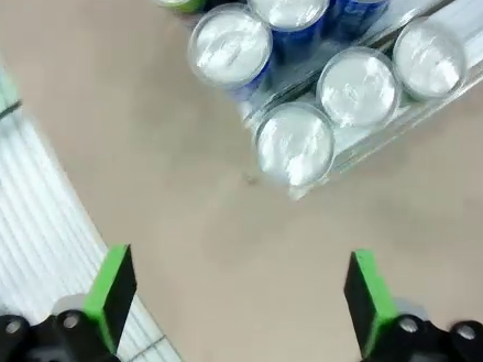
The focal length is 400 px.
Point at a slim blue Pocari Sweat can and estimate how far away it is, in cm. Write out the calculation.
Location: (230, 40)
Edges: (213, 85), (252, 15)
Apparent size = sqrt((252 - 213)**2 + (85 - 15)**2) = 80 px
Real size ~ 5.1 cm
Distance = focal length * real size / apparent size = 400 * 5.1 / 80 = 25.5 cm
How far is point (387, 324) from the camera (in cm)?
9.4
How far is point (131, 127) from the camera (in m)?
0.41
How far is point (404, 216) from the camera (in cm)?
36.5
